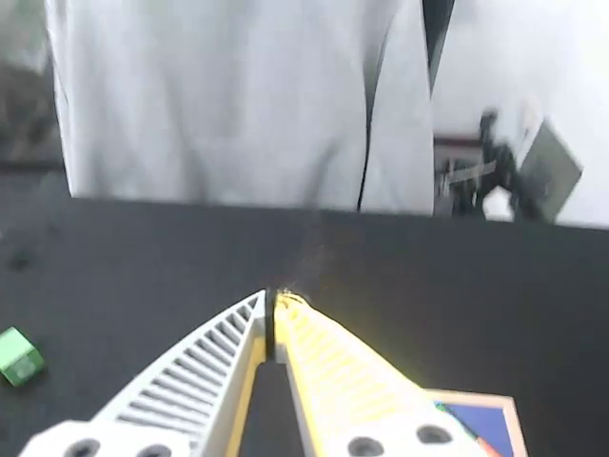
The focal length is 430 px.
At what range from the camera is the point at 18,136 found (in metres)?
1.830

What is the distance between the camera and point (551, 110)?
1.094m

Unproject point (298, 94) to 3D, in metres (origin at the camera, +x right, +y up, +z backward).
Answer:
(-0.007, 0.178, -0.576)

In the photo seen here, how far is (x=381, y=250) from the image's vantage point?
1.696 ft

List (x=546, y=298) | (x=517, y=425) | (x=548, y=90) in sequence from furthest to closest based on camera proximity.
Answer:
(x=548, y=90) > (x=546, y=298) > (x=517, y=425)

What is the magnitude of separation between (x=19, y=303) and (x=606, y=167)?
43.09 inches

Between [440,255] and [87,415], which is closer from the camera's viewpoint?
[87,415]

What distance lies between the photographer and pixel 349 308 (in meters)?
0.457

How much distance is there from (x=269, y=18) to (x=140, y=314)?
1.253 ft

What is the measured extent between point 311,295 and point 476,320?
171 mm

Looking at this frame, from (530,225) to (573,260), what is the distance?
0.218 feet

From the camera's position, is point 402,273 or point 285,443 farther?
point 402,273

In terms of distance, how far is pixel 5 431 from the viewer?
0.399 meters

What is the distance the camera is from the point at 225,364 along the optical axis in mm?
96

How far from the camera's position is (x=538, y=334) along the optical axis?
40.6 centimetres

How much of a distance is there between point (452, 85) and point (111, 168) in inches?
48.32

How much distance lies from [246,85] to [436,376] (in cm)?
42.2

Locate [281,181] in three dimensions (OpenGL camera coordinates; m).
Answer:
(-0.034, 0.070, -0.653)

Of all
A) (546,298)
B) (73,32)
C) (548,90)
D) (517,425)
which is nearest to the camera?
(517,425)

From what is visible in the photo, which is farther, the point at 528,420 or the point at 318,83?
the point at 318,83

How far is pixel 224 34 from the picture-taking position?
1.767 feet

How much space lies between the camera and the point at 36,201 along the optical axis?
694 millimetres

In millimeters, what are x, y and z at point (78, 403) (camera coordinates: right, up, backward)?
(-215, -168, -412)
